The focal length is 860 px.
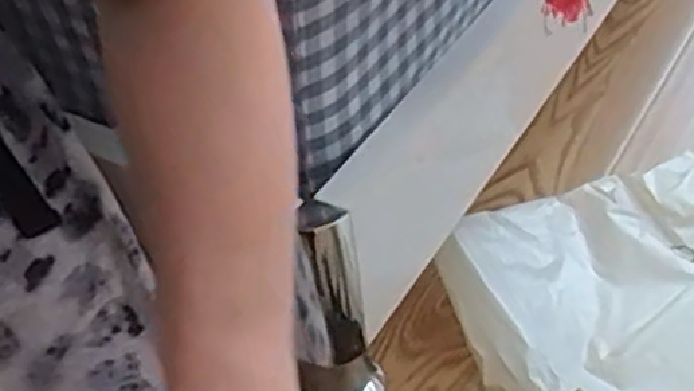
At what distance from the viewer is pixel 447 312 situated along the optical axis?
80.8cm

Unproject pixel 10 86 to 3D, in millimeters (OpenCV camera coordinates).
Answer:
(-188, -60, 527)

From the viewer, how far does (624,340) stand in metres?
0.721

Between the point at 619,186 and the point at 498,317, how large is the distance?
0.244 metres

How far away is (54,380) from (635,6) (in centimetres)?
97.3

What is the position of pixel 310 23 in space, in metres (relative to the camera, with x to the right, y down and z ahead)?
(-0.017, -0.088, 0.463)

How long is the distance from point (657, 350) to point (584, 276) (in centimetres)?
10.9

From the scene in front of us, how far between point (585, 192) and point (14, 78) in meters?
0.550

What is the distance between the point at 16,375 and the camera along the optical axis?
49.1 centimetres

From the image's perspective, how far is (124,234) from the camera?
52.0cm

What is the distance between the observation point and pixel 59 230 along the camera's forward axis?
0.518m

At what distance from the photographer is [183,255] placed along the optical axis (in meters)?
0.351

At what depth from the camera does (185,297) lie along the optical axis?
0.345 m

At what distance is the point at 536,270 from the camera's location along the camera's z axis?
78.0 centimetres

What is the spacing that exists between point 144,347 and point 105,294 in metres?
0.039

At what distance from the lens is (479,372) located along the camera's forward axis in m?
0.746

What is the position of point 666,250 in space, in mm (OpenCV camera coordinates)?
(313, 53, 804)
